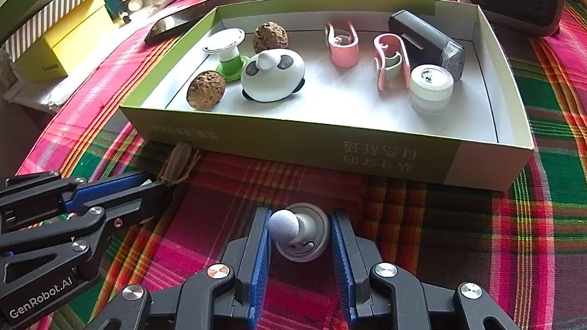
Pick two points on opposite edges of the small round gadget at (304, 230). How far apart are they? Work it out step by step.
Actual span ≈ 2.3 cm
Edges: (275, 245), (329, 219)
Apparent span = √((329 - 275)² + (245 - 219)²) = 60 px
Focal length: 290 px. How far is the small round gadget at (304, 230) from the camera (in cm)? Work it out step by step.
Depth = focal length · actual span / apparent span = 290 · 2.3 / 60 = 11.1 cm
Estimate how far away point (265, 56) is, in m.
0.187
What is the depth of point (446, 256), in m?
0.108
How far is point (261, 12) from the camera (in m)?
0.243
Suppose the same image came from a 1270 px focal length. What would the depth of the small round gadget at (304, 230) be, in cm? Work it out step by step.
Depth = focal length · actual span / apparent span = 1270 · 2.3 / 60 = 48.7 cm
